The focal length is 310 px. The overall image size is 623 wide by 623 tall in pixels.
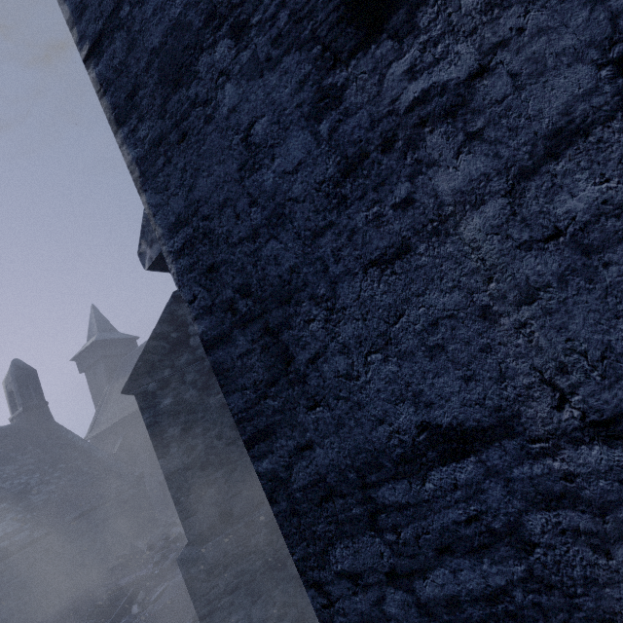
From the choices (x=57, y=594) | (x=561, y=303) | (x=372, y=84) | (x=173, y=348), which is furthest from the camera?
(x=57, y=594)

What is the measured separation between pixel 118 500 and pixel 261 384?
19137 mm

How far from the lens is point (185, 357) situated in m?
5.18

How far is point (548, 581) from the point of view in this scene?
1.18 meters

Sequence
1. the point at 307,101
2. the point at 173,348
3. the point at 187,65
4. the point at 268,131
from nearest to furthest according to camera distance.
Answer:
the point at 307,101
the point at 268,131
the point at 187,65
the point at 173,348

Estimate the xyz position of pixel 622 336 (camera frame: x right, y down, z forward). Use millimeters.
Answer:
(1078, 86, 1080)

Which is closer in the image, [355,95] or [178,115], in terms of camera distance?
[355,95]

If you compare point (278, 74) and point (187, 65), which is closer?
point (278, 74)

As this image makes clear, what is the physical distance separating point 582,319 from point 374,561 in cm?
138

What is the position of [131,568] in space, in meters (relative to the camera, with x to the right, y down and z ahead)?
(-6.80, 9.71, 11.80)

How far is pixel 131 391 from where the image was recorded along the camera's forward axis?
491 cm

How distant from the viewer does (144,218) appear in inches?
228

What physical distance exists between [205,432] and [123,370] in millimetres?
28439

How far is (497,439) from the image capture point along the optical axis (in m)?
1.24

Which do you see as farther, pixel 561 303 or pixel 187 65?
pixel 187 65

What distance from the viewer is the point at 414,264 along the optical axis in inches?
53.9

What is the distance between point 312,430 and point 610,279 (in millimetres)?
1360

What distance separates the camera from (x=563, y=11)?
3.72 ft

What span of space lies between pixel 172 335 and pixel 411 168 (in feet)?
15.9

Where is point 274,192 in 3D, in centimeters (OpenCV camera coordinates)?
(-20, -64, 167)

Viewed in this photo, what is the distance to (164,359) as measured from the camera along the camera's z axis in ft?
16.7

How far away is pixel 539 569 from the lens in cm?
119

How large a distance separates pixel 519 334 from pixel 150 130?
2422 mm
